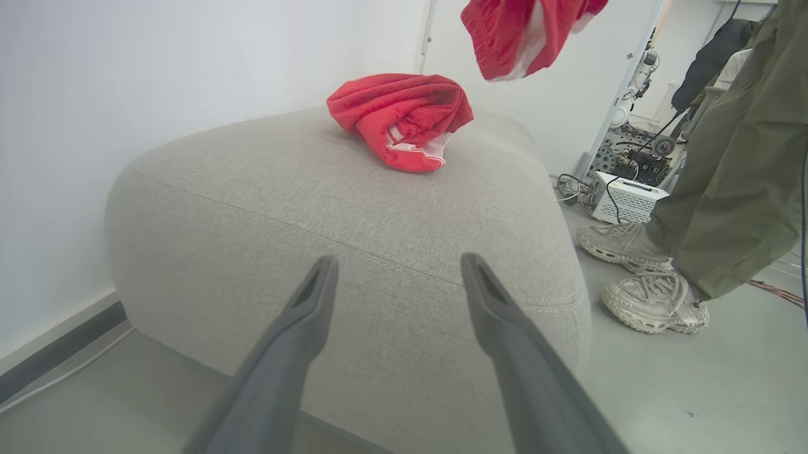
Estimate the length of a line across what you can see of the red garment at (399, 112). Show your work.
True size ≈ 11.8 cm
Endpoints: (370, 149), (430, 76)
Apparent size = √((430 − 370)² + (149 − 76)²) = 94 px
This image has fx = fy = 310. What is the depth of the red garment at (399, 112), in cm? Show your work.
Depth = focal length × true size ÷ apparent size = 310 × 11.8 ÷ 94 = 38.9 cm
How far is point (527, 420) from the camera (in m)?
0.061
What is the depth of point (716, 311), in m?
0.918
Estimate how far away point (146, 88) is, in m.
0.453
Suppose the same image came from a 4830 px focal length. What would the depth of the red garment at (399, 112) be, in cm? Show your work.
Depth = focal length × true size ÷ apparent size = 4830 × 11.8 ÷ 94 = 606.3 cm
